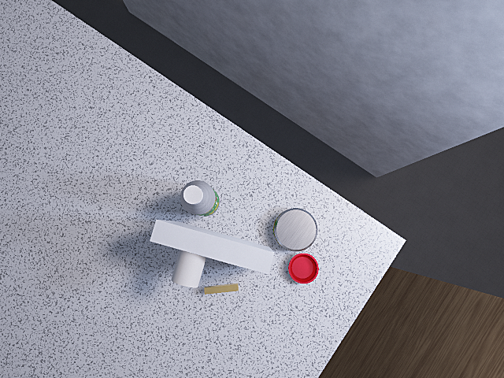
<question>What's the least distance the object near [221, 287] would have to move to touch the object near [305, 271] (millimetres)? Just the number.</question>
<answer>103</answer>
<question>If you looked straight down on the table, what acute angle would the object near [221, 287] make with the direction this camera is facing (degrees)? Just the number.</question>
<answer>83</answer>
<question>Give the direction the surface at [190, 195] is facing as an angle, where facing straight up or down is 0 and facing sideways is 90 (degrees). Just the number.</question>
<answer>0</answer>
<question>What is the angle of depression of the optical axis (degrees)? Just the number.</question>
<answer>84</answer>
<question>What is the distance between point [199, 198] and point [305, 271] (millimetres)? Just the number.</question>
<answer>282</answer>
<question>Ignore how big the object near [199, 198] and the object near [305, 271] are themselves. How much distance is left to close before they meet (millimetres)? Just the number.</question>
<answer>177</answer>
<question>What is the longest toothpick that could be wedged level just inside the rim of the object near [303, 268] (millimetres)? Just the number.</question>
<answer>53</answer>
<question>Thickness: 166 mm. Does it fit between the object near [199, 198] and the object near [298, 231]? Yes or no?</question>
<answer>no</answer>
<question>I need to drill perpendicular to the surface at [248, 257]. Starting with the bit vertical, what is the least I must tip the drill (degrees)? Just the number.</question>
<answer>0</answer>
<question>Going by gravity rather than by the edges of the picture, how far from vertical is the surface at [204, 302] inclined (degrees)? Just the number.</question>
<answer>90</answer>
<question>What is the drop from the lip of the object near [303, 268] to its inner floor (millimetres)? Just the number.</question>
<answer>15</answer>
